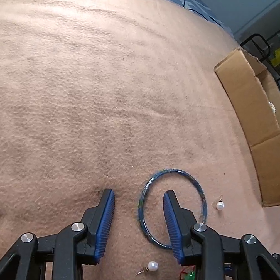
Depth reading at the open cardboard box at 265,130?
The open cardboard box at 265,130 sits 0.194 m from the camera.

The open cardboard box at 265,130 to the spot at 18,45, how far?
The segment joining the open cardboard box at 265,130 and the spot at 18,45 has a length of 0.317 m.

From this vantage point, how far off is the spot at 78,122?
The spot at 78,122 lies at roughly 0.126 m from the camera.

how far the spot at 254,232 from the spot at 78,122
distance from the spot at 254,232 to the spot at 78,122 is roughly 0.256 m

